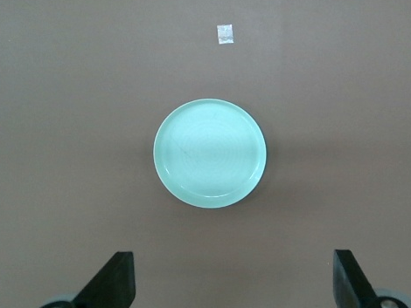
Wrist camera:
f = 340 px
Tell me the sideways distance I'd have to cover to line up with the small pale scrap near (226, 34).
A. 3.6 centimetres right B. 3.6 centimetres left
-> B
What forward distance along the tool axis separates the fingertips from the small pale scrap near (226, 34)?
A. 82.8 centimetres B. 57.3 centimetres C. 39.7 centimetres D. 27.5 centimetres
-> C
